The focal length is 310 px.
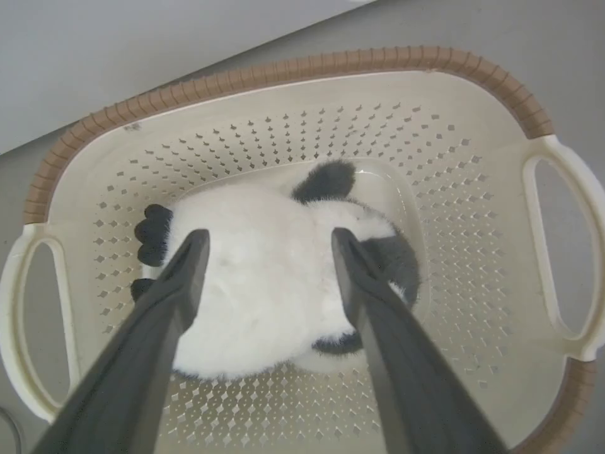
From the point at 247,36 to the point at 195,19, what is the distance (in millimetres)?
55

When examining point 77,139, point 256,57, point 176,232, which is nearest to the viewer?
point 77,139

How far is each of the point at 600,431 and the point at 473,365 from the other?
0.660 feet

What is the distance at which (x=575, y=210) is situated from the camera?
1.031 feet

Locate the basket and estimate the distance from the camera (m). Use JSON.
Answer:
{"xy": [317, 63], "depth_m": 0.165}

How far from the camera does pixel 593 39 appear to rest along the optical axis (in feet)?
1.06

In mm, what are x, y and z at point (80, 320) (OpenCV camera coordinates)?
(-147, 62, 191)

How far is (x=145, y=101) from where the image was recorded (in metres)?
0.17

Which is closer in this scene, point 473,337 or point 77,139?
point 77,139

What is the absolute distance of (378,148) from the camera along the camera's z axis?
266 millimetres

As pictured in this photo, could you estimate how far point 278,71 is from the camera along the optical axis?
0.545ft

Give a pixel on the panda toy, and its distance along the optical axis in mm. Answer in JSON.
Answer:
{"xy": [261, 303], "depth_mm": 195}

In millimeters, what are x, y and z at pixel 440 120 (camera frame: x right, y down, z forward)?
(90, -70, 206)

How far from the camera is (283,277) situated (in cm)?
20.1

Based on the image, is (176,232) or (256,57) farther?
(256,57)

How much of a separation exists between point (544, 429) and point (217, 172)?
282mm

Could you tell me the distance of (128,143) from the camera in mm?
189

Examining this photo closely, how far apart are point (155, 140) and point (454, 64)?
18.4 centimetres

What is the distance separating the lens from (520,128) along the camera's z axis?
173 millimetres
